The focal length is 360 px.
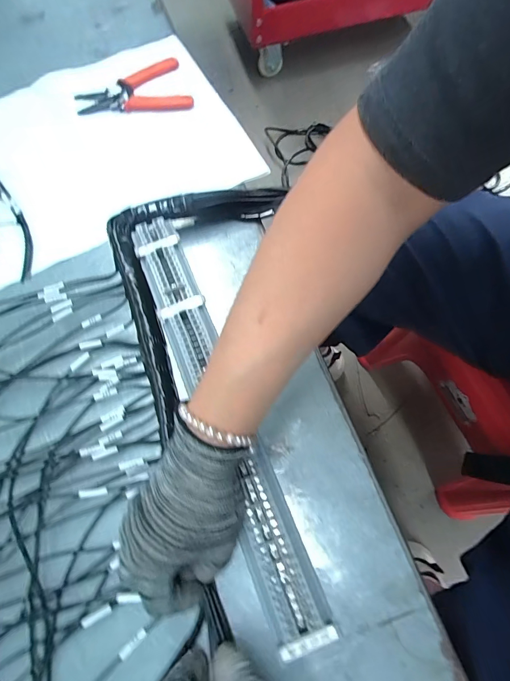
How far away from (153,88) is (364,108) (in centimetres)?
41.6

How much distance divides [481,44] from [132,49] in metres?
0.561

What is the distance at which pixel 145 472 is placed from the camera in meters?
0.311

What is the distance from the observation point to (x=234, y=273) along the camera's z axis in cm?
39.8

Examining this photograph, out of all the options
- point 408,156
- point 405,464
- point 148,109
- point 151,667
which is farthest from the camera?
point 405,464

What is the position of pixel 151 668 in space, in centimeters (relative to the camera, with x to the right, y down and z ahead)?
(-7.8, 24.6, 27.0)

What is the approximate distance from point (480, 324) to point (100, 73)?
58.7 centimetres

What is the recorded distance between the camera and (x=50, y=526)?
29.3 centimetres

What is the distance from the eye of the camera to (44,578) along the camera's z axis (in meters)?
0.284

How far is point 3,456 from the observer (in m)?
0.321

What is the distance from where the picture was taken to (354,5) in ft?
3.468

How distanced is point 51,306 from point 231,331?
231 mm

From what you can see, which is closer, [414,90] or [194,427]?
[414,90]

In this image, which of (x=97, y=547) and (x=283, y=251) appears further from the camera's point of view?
(x=97, y=547)

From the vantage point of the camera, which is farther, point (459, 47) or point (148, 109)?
point (148, 109)

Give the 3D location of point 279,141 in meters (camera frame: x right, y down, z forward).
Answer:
(0.072, -0.576, 1.048)

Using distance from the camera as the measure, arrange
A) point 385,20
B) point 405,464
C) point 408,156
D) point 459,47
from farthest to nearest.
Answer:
point 385,20, point 405,464, point 408,156, point 459,47

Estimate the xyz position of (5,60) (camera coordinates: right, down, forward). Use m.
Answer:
(-0.372, -0.418, 0.539)

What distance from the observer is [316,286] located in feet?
0.700

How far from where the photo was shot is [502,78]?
0.491 feet

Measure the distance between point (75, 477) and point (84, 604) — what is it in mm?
94

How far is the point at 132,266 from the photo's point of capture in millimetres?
355

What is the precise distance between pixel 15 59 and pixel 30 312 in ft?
1.483
